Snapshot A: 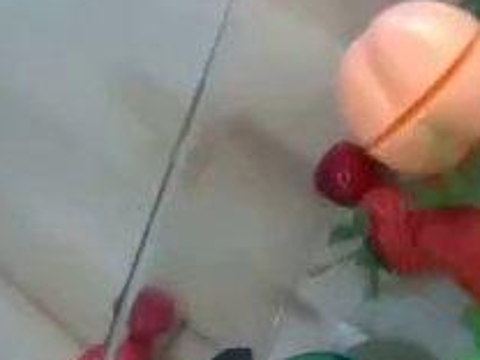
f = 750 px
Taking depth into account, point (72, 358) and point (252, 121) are 131 millimetres apart.
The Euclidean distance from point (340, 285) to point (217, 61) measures 106 millimetres.
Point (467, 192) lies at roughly 235 millimetres from the camera.
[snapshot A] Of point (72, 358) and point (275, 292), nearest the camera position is point (275, 292).
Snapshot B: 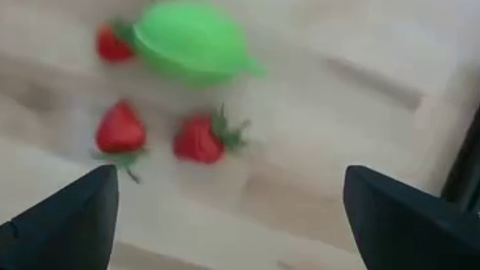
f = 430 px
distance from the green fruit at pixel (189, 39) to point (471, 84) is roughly 224 millimetres
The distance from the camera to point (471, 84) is 336 millimetres.
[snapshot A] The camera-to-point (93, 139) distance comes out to 346 millimetres.
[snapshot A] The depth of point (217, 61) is 318 millimetres.
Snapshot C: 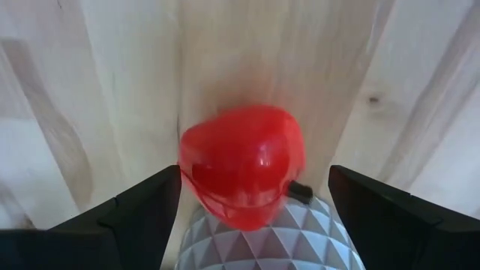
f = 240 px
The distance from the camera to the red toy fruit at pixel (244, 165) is 95 millimetres.
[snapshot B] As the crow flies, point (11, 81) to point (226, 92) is 143 millimetres.
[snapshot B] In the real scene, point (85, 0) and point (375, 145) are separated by 230 millimetres, point to point.
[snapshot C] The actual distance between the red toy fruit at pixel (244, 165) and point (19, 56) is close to 124 millimetres.
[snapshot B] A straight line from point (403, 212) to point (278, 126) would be 225 millimetres long.
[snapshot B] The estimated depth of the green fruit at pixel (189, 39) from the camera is 245 millimetres.
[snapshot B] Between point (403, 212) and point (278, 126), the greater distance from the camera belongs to point (278, 126).
